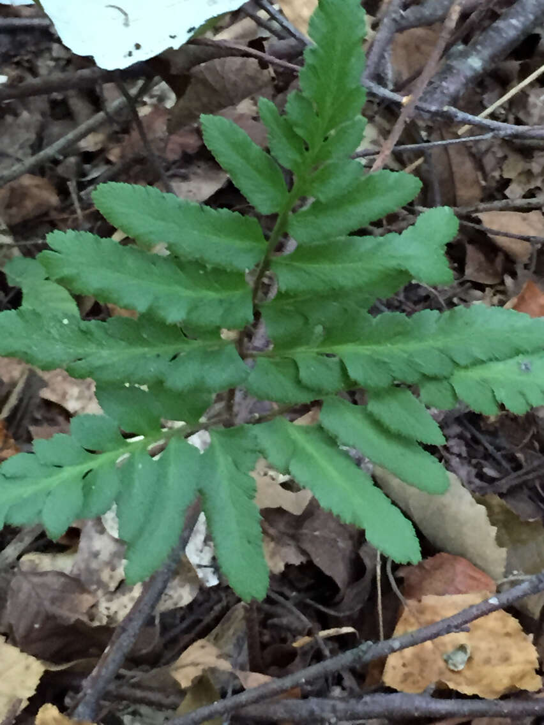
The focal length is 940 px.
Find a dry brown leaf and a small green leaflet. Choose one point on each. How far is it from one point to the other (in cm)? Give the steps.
Dry brown leaf: pixel (451, 521), depth: about 28.1 cm
Small green leaflet: pixel (147, 281), depth: about 20.5 cm
Difference in the image plane: about 10.4 cm
Depth difference = 28.1 - 20.5 = 7.6 cm
Straight-line distance = sqrt(difference in the image plane^2 + depth difference^2) = sqrt(10.4^2 + 7.6^2) = 12.9 cm
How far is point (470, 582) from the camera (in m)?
0.275
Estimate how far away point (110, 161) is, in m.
0.352
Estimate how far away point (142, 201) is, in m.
0.200
